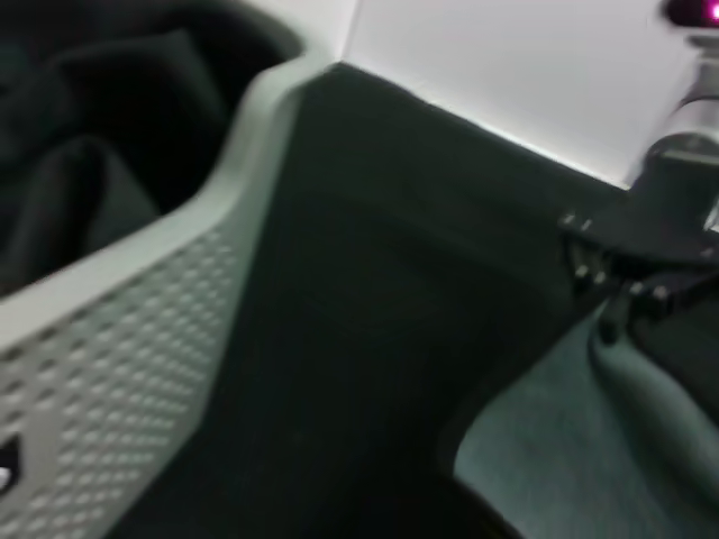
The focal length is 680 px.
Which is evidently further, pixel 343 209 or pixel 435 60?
pixel 435 60

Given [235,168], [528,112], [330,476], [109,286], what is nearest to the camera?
[109,286]

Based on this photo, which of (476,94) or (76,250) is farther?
(476,94)

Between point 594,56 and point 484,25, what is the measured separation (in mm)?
127

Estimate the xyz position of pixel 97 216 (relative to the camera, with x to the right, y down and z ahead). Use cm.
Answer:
(-6.6, -1.5, 17.9)

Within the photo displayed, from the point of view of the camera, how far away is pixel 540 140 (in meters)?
0.820

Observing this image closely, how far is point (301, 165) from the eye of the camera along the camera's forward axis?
2.028ft

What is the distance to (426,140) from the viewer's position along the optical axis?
755 mm

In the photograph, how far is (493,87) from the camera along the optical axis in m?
0.812

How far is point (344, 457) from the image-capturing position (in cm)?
36.1

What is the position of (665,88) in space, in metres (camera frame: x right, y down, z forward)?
(0.341, -0.201, 0.752)

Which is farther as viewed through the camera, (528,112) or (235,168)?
(528,112)

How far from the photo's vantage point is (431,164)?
0.707 metres

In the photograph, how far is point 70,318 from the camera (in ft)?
0.538

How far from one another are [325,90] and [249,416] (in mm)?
512

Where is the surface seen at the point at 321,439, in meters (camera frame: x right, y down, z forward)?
(-0.016, 0.089, 0.366)

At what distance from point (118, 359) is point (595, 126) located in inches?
28.14

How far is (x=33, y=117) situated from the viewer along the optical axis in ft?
0.663

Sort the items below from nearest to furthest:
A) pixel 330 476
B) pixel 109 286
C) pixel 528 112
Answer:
pixel 109 286, pixel 330 476, pixel 528 112

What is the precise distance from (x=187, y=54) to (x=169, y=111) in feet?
0.059

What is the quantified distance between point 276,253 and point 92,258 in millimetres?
326

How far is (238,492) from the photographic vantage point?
0.326 meters

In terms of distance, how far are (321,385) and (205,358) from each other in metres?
0.150
